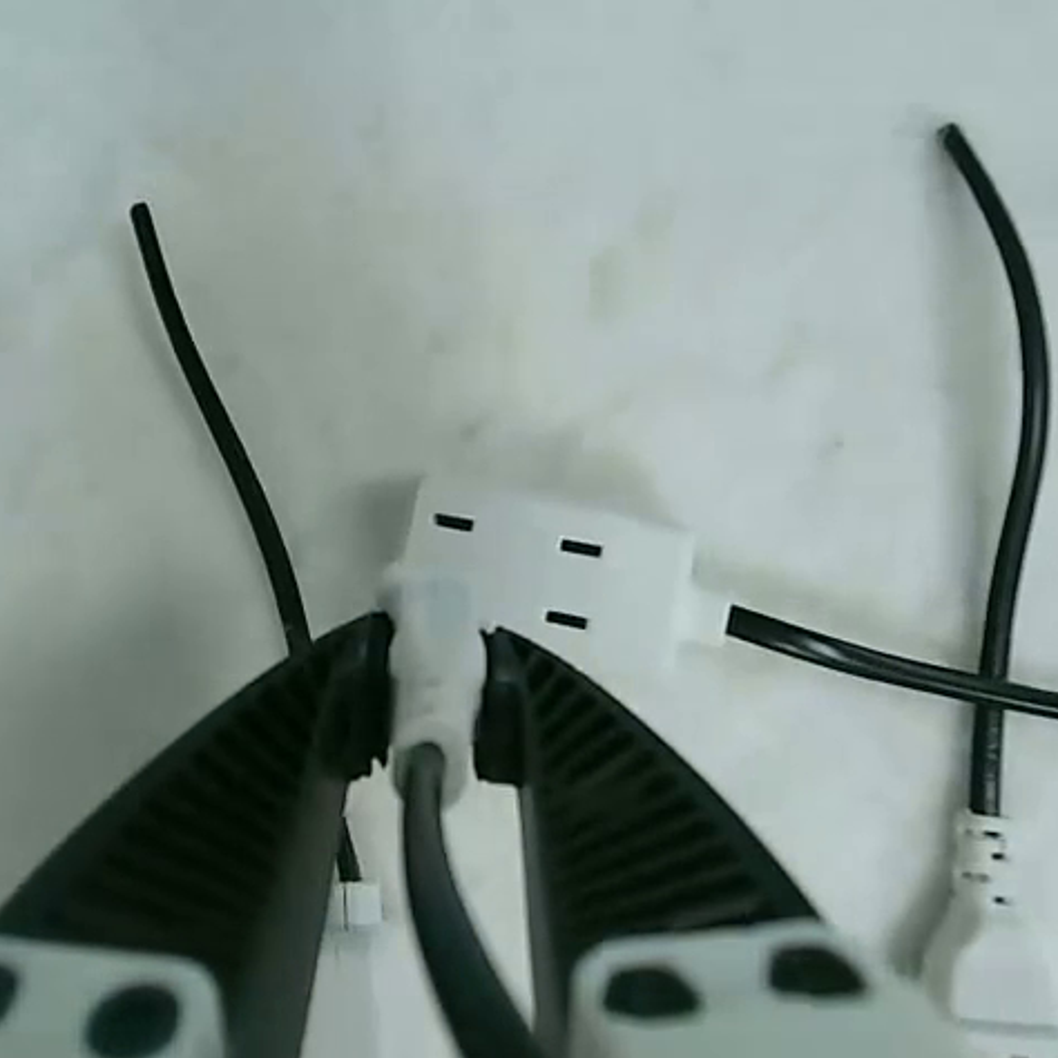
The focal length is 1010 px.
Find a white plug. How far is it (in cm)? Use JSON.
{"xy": [983, 967], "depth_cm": 18.0}
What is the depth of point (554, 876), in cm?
9.0
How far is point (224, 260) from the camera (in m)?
0.208
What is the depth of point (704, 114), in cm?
20.4
